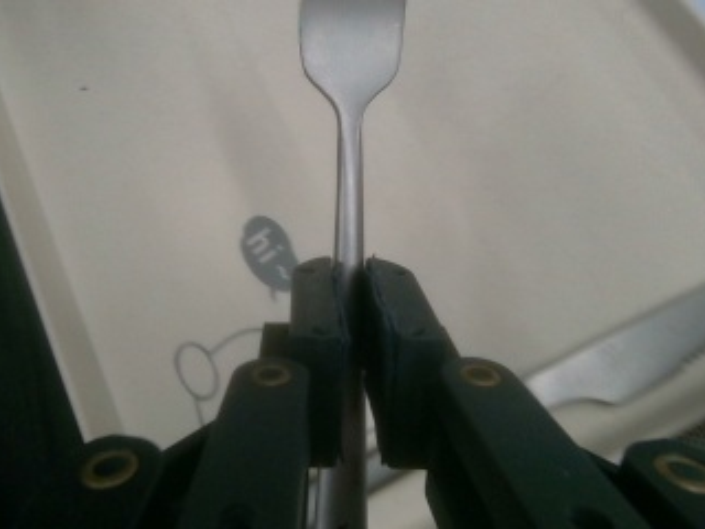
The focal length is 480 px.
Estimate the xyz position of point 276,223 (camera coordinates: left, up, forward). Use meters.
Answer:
(0.029, 0.016, 0.182)

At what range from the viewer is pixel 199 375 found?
16.9 cm

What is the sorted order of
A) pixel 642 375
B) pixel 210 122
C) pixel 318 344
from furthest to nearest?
pixel 210 122, pixel 642 375, pixel 318 344

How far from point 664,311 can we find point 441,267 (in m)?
0.07

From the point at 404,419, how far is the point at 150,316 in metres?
0.13

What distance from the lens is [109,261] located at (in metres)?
0.18

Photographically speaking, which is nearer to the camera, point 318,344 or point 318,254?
point 318,344

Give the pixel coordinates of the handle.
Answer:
(349, 208)

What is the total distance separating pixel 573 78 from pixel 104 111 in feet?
0.62

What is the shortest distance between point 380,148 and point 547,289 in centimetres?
8.0

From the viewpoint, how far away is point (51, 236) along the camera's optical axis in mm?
179

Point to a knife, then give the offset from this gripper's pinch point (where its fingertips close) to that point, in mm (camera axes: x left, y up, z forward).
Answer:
[633,340], offset (-96, -17, 57)

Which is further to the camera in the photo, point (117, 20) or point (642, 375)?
point (117, 20)

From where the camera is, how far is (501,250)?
17.9 cm

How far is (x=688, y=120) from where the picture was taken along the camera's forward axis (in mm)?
191

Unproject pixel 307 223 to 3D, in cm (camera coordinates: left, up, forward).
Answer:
(1.8, 1.5, 18.2)

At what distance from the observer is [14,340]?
18.3 centimetres

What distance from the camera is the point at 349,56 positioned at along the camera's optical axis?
9.7 cm

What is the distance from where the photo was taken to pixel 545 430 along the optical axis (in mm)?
60
